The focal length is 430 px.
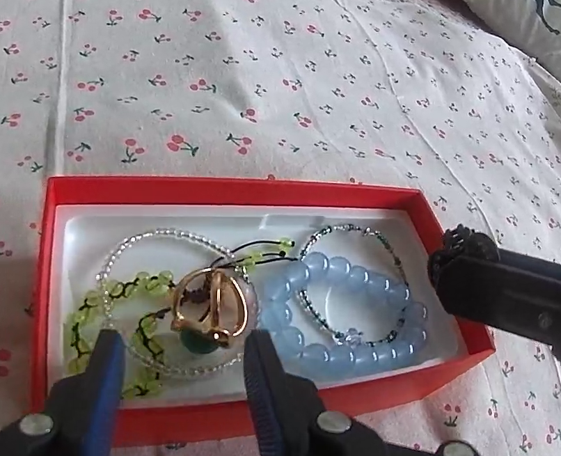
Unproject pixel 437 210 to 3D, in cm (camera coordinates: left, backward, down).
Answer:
(-11.2, -28.8, -1.2)

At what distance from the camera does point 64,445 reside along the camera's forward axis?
0.213 ft

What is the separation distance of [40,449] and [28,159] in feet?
0.61

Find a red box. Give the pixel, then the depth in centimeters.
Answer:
(424, 218), 20.9 centimeters

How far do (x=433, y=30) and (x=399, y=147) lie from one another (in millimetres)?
251

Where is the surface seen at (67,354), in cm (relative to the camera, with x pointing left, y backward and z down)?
(6.7, -12.1, 4.1)

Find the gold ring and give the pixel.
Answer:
[211, 310]

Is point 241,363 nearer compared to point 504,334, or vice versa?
point 241,363

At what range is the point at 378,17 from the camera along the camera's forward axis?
461 millimetres

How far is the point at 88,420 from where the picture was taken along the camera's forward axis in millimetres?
73

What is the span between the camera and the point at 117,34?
11.23 inches

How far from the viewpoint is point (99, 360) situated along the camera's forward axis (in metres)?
0.10

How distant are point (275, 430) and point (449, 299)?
0.08 m

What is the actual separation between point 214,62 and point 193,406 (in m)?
0.26

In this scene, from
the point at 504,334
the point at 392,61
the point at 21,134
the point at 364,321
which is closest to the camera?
the point at 364,321

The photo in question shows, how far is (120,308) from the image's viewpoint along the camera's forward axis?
5.43 inches

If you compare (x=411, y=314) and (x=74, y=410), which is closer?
(x=74, y=410)

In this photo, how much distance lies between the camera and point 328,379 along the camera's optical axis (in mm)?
148

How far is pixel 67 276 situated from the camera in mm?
137
